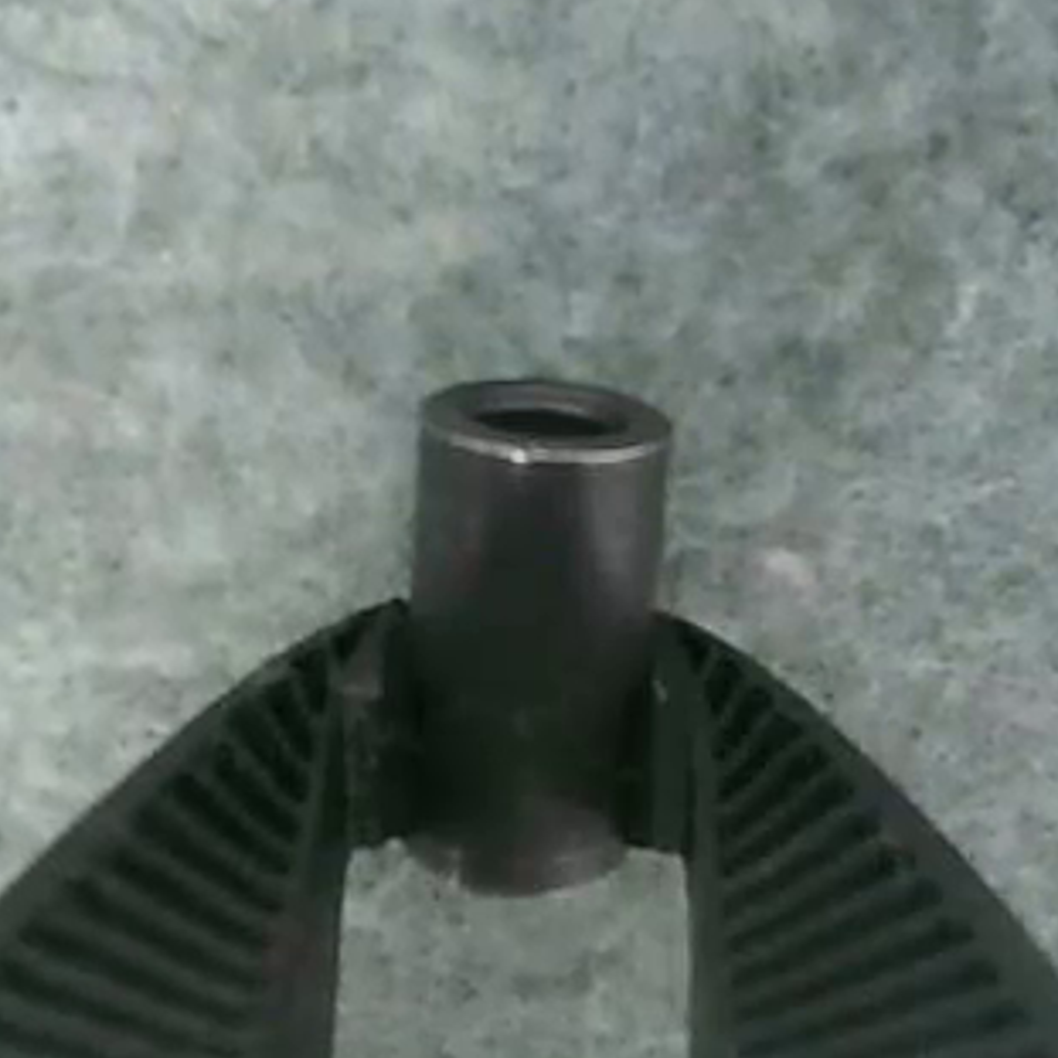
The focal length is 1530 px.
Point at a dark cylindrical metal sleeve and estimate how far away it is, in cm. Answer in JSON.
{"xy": [539, 491], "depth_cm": 10.9}
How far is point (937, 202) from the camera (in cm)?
12.8
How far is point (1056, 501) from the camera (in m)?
0.13
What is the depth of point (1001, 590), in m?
0.13
